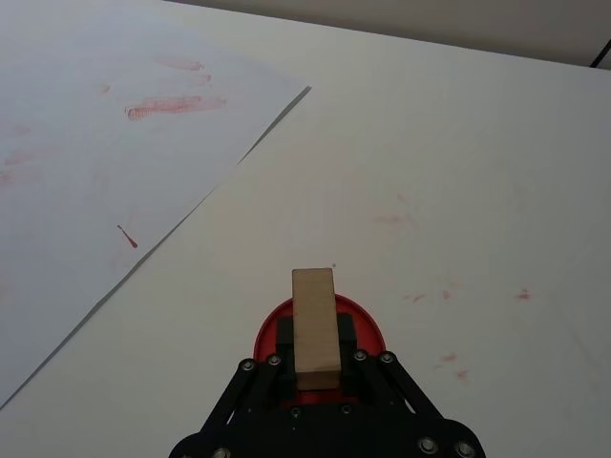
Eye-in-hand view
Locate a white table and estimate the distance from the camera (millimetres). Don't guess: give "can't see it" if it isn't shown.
(458, 171), 253 mm
